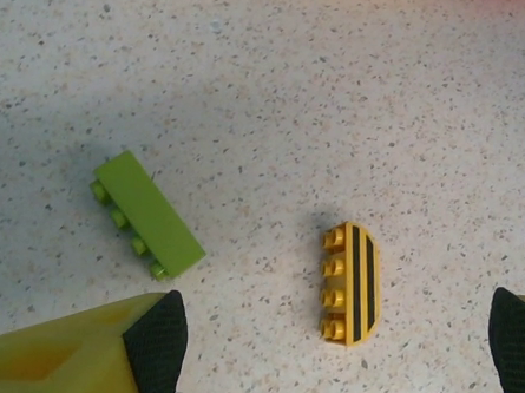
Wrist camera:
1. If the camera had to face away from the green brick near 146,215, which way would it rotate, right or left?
Right
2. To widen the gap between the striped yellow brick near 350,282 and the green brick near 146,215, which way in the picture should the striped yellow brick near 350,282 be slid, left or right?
Right
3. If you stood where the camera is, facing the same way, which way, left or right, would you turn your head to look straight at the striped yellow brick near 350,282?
Right
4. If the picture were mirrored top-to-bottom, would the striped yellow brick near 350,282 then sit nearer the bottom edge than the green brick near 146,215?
No
